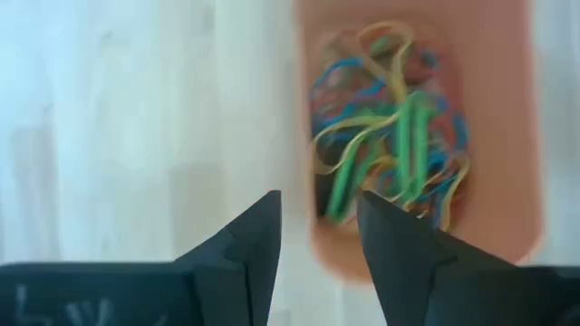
Input: Operator question: is the orange bin at [478, 28] to the gripper's left in this view?
a) No b) Yes
Output: a
Input: What's the image-vertical offset of the orange bin at [478, 28] from the gripper's line in the wrist camera?
a) up 71 mm b) down 71 mm
Output: a
Input: Moving forward 50 mm along where it's aimed, does the hand stay short of the orange bin at [478, 28]?
a) No b) Yes
Output: b
